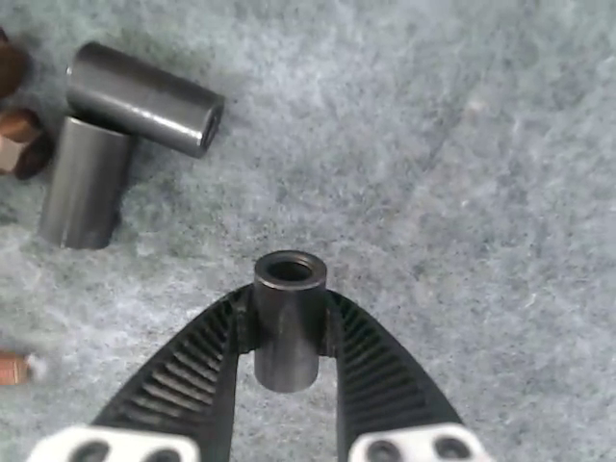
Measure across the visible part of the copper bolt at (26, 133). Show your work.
True size ≈ 1.9 cm
Edge pixels: (26, 109), (26, 178)
Size in pixels = 178 - 109 = 69 px
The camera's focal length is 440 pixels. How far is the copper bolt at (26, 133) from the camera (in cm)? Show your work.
Distance from the camera = focal length × true size / size in pixels = 440 × 1.9 / 69 = 12.1 cm
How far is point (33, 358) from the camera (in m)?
0.148
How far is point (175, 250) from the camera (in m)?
0.135
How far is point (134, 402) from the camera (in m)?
0.082
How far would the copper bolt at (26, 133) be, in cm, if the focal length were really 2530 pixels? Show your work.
Distance from the camera = focal length × true size / size in pixels = 2530 × 1.9 / 69 = 69.7 cm
